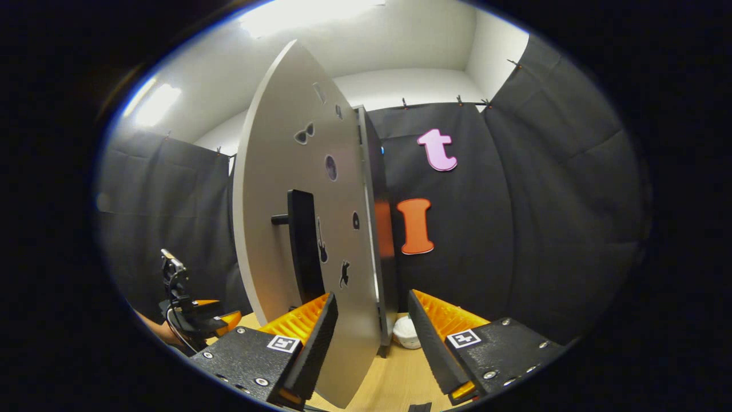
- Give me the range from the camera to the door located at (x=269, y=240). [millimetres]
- 113 mm
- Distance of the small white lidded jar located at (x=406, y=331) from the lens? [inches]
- 15.8 in
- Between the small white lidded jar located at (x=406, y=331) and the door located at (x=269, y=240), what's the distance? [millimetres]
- 496 mm
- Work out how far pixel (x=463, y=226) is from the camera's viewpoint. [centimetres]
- 63.7 cm
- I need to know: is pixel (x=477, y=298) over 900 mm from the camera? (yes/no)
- No
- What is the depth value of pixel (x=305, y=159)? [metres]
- 0.178 m
